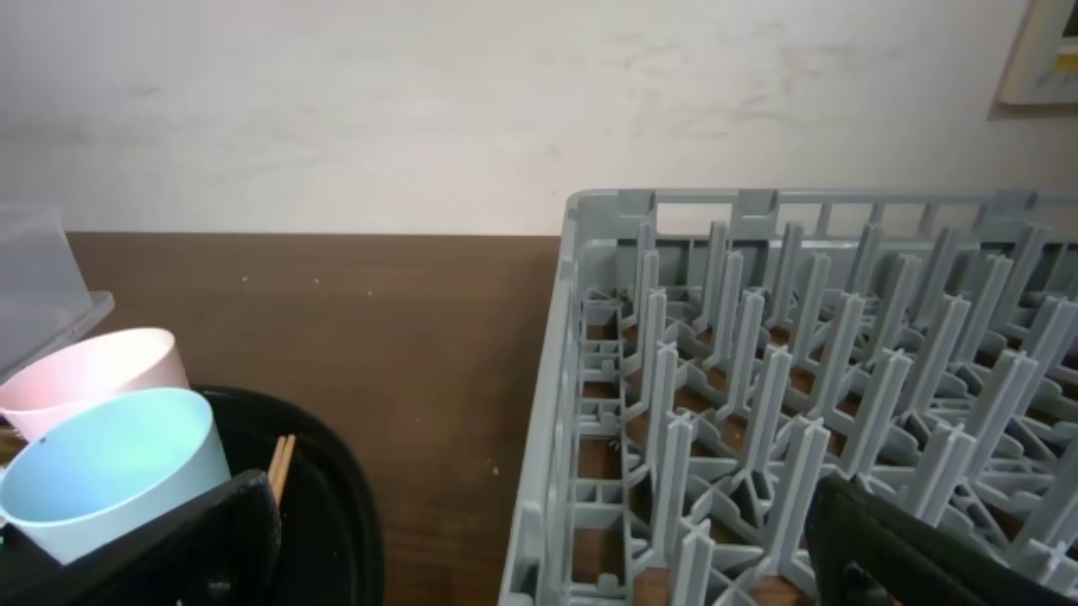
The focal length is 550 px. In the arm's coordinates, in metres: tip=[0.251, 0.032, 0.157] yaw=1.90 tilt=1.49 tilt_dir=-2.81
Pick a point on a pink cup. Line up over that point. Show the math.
Pink cup: pixel (122, 362)
Going straight down, the gripper lands: below the image
Gap right in the image: about -0.236 m
Gap up in the image: about 0.182 m
Image right, in the arm's axes = (cos(yaw), sin(yaw)) = (cos(1.90), sin(1.90)) = (-0.323, 0.946)
Image up, in the arm's axes = (-sin(yaw), cos(yaw)) = (-0.946, -0.323)
Move = gap right * image right + gap up * image up = -0.236 * (-0.323, 0.946) + 0.182 * (-0.946, -0.323) = (-0.096, -0.282) m
Target = tip + move = (0.251, 0.032) + (-0.096, -0.282) = (0.155, -0.250) m
Length of the move = sqrt((-0.096)^2 + (-0.282)^2) = 0.298 m
Lined up to begin with (within 0.02 m)? 0.298 >= 0.02, so no
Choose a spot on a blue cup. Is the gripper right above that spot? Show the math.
Blue cup: pixel (128, 460)
Going straight down, the gripper lands: below the image
Gap right in the image: about -0.196 m
Gap up in the image: about 0.120 m
Image right, in the arm's axes = (cos(yaw), sin(yaw)) = (cos(1.90), sin(1.90)) = (-0.323, 0.946)
Image up, in the arm's axes = (-sin(yaw), cos(yaw)) = (-0.946, -0.323)
Move = gap right * image right + gap up * image up = -0.196 * (-0.323, 0.946) + 0.120 * (-0.946, -0.323) = (-0.050, -0.224) m
Target = tip + move = (0.251, 0.032) + (-0.050, -0.224) = (0.201, -0.192) m
Length of the move = sqrt((-0.050)^2 + (-0.224)^2) = 0.230 m
Lined up (within 0.02 m)? 0.230 >= 0.02, so no
